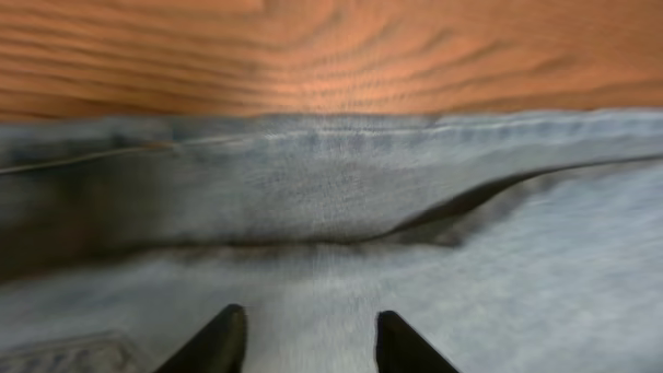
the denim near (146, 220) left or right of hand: left
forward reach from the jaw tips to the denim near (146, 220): 80 millimetres
